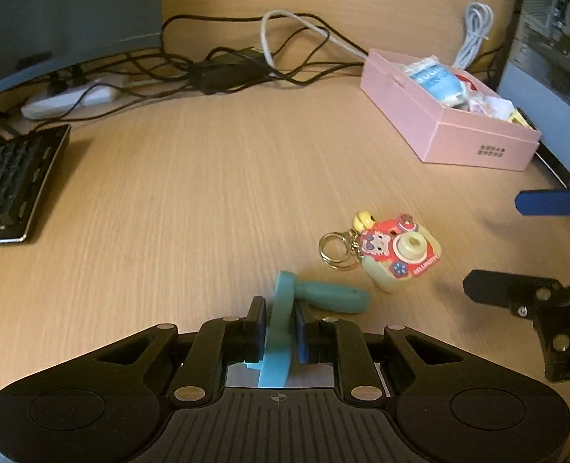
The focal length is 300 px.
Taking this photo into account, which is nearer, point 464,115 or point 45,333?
point 45,333

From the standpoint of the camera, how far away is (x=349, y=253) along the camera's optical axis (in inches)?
8.09

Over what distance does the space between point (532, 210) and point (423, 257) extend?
9.3cm

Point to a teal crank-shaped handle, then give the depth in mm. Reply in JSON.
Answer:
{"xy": [316, 296], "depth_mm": 156}

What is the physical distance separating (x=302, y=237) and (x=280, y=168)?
80mm

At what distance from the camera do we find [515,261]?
0.215 m

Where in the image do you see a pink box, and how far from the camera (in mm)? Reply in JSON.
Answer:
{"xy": [473, 141], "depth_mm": 276}

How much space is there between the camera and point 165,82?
0.378 meters

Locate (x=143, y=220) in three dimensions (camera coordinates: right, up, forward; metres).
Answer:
(-0.106, 0.009, 0.211)

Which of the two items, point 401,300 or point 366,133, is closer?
point 401,300

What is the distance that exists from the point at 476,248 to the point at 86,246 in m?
0.311

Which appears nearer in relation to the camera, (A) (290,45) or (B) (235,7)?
(B) (235,7)

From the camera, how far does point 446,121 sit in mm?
256

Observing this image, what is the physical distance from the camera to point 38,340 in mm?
136

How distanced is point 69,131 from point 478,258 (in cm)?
39.9

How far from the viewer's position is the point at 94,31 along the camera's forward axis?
21.4 cm

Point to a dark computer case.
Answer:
(557, 50)

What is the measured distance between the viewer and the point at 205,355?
0.241 ft

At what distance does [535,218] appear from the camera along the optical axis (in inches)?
10.29

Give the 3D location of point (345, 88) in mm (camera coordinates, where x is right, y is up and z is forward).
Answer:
(91, 213, 410)
